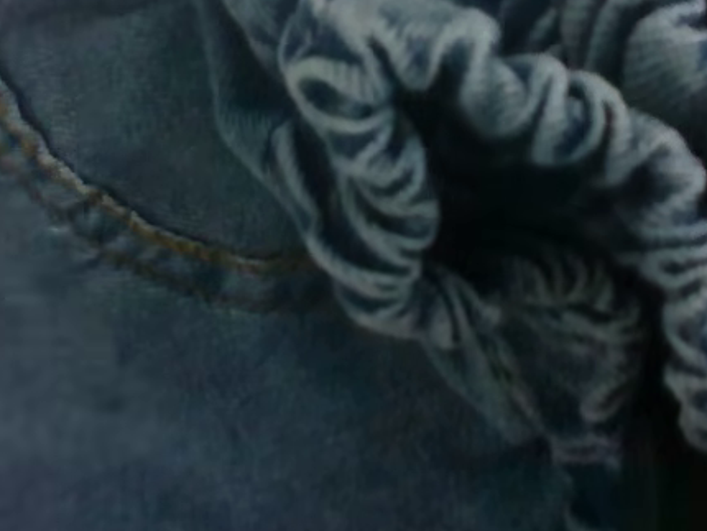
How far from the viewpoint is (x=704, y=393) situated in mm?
111

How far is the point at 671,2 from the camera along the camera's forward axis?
10.9 centimetres

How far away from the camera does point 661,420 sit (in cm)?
11.9

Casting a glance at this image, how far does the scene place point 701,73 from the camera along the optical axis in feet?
0.350
